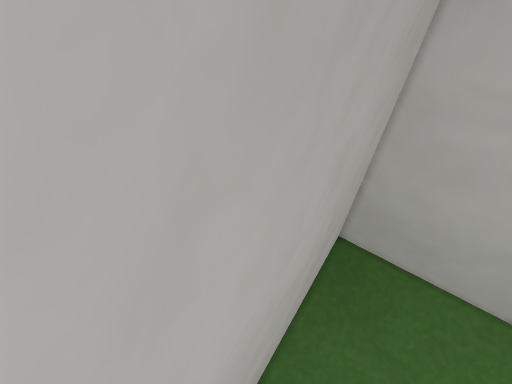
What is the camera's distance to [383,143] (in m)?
2.359

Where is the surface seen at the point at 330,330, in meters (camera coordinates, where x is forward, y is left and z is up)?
(2.711, -0.418, -0.777)

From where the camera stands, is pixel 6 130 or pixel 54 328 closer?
pixel 6 130

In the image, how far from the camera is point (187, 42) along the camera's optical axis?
281mm

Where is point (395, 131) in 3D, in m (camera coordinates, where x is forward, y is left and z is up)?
(2.271, -0.655, 0.284)

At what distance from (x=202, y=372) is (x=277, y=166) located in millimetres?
428

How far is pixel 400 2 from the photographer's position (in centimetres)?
93.6

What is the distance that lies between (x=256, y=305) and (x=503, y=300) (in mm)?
2172

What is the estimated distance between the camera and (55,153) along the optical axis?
0.723 feet

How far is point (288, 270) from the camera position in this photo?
4.425 ft

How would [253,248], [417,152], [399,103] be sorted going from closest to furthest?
[253,248] → [399,103] → [417,152]

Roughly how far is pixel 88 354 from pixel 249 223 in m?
0.315

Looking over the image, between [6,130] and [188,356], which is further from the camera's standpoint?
[188,356]

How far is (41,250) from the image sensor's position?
245mm

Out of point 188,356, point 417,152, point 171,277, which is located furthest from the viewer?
point 417,152

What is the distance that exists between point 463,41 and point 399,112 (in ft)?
1.456

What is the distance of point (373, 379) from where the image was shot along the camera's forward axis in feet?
8.436

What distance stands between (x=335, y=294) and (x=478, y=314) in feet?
2.791

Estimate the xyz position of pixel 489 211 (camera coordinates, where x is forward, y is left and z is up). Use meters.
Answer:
(2.319, -1.120, -0.094)

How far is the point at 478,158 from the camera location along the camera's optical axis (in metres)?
2.141

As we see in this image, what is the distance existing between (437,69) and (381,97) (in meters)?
0.633

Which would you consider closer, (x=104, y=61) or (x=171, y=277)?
(x=104, y=61)

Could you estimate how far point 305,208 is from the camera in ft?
3.518
